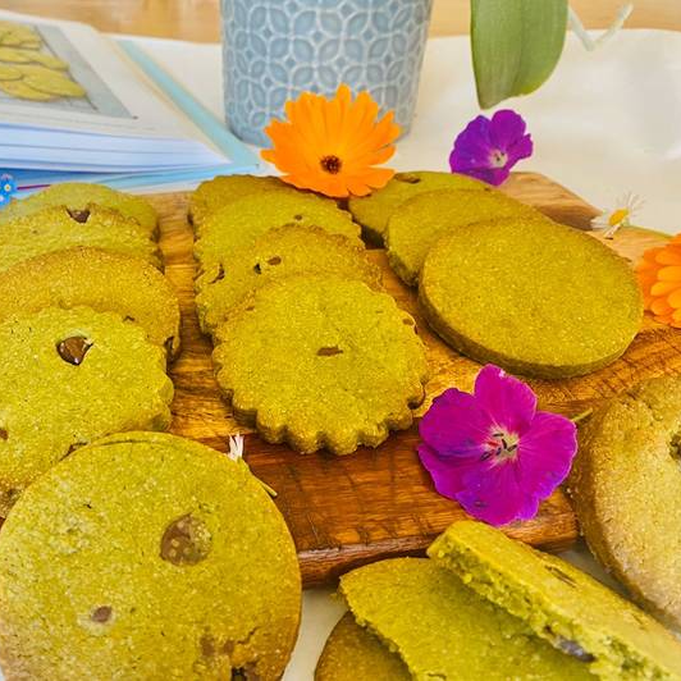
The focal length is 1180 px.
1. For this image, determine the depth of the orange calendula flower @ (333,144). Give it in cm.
Roughly 40.9 centimeters
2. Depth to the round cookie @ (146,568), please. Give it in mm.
Roughly 262 millimeters
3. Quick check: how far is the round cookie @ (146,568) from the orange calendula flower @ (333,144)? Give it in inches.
Roughly 7.7 inches
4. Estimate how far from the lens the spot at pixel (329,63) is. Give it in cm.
Roughly 44.4 centimeters
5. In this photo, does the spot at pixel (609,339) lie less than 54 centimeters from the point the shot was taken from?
Yep
